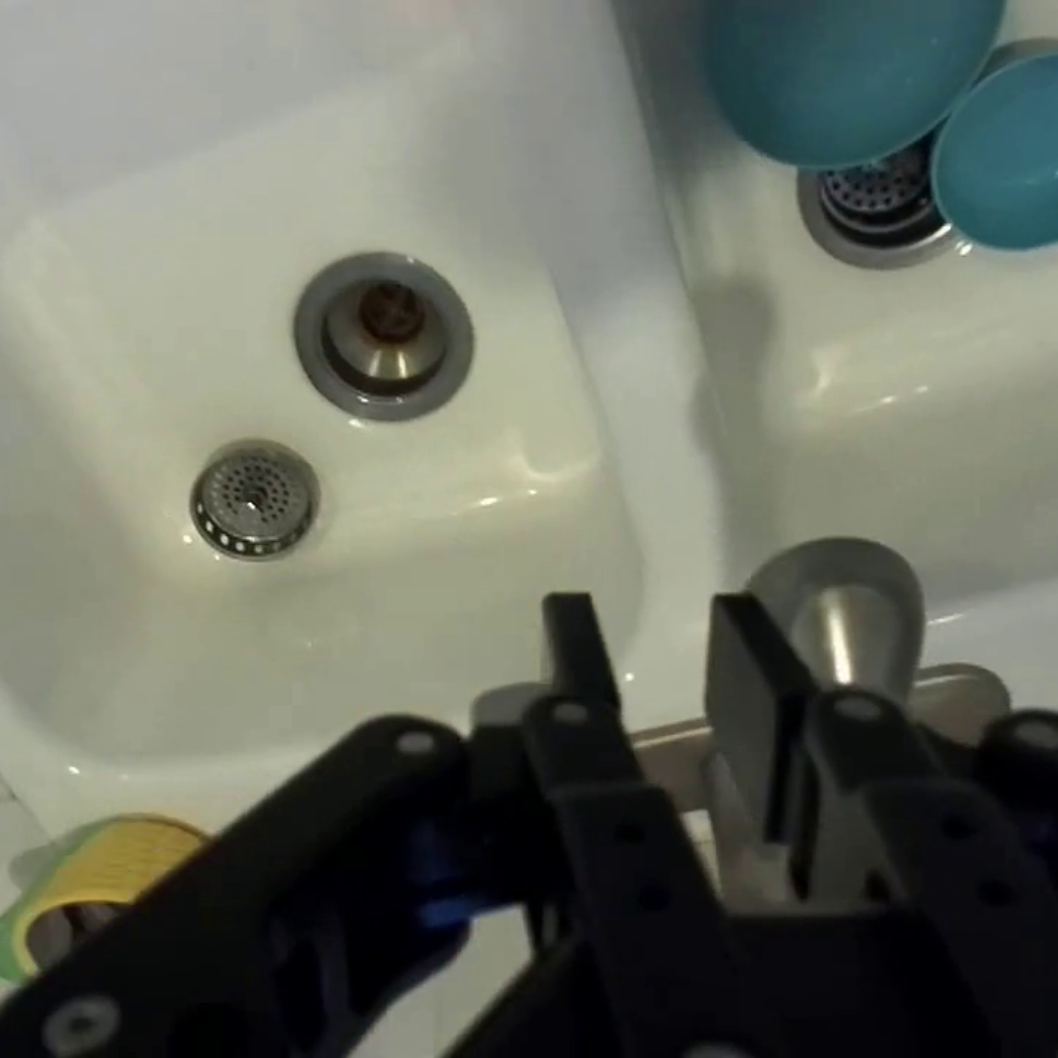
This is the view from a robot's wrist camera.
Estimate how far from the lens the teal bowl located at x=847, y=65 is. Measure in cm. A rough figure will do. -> 54 cm
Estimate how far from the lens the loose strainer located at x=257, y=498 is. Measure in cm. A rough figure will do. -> 73 cm
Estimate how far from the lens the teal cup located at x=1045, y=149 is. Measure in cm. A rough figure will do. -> 57 cm
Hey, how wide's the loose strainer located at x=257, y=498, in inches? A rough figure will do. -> 3 in
